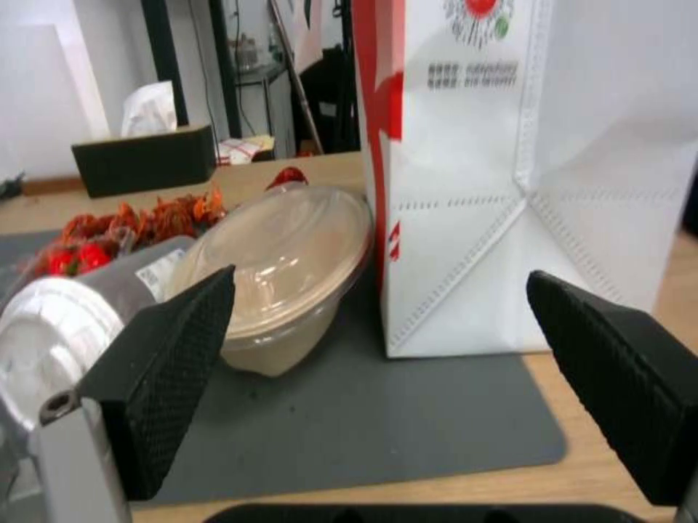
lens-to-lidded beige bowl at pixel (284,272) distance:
0.25m
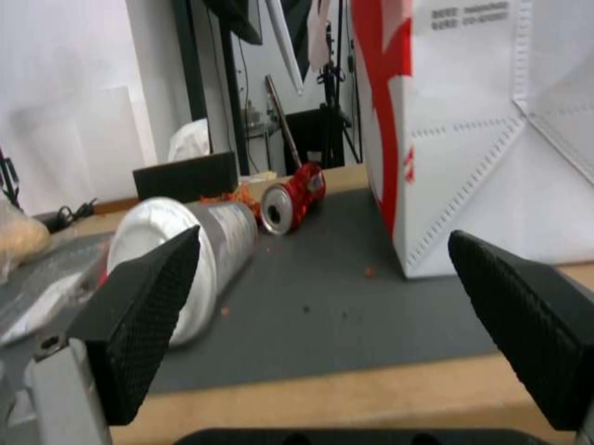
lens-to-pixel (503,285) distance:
0.09m
